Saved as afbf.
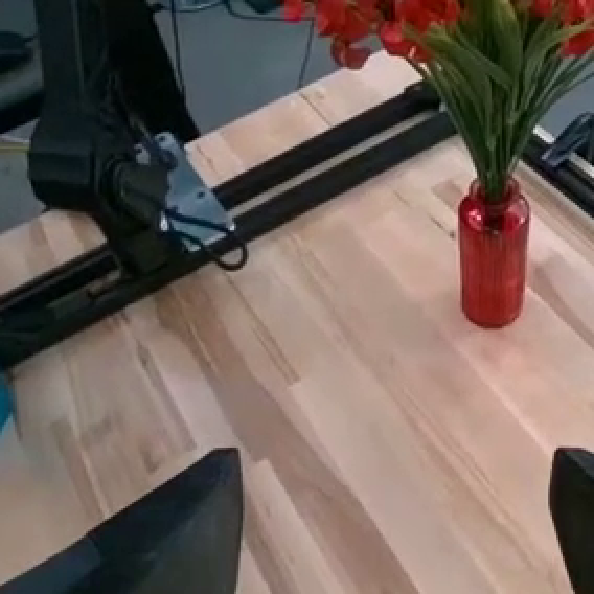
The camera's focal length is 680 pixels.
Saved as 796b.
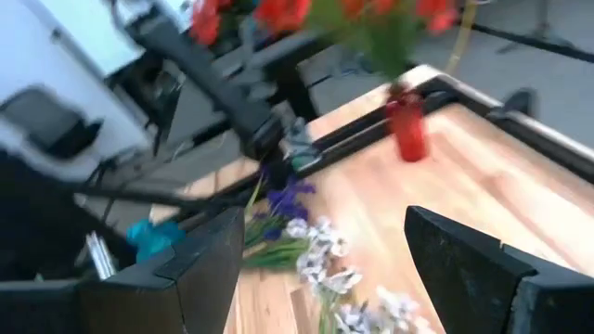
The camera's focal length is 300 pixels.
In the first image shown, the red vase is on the right.
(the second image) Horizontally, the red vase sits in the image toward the right.
